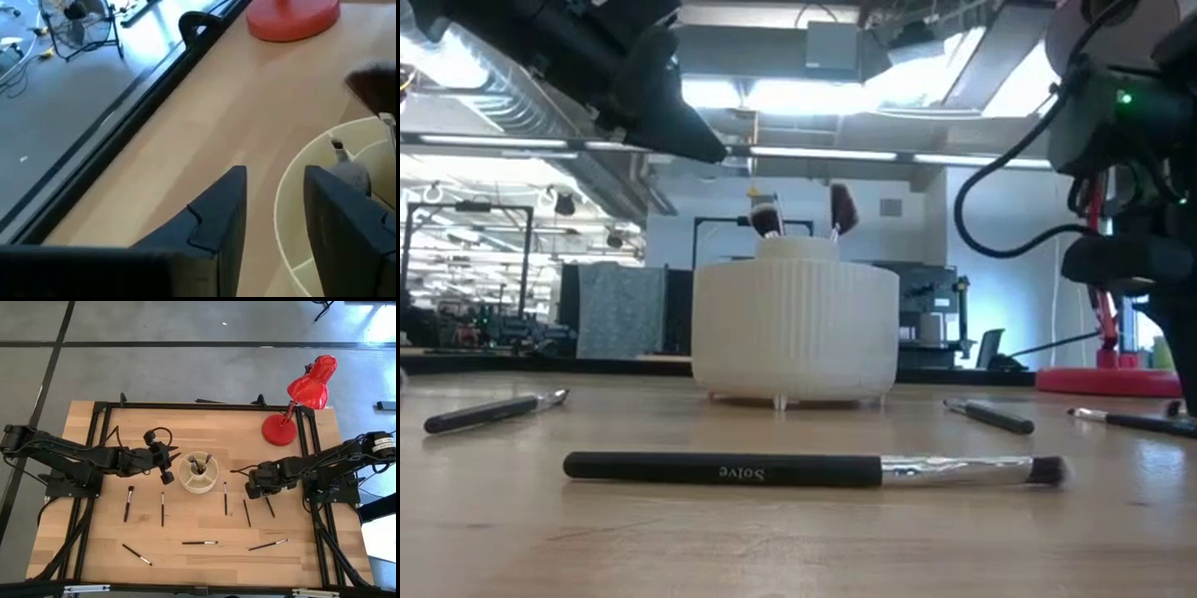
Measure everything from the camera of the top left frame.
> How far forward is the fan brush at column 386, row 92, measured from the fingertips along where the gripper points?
The fan brush at column 386, row 92 lies ahead of the gripper tips, along the gripper axis, by 8.4 cm.
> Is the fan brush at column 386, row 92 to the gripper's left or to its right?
In this image, the fan brush at column 386, row 92 sits on the gripper's right.
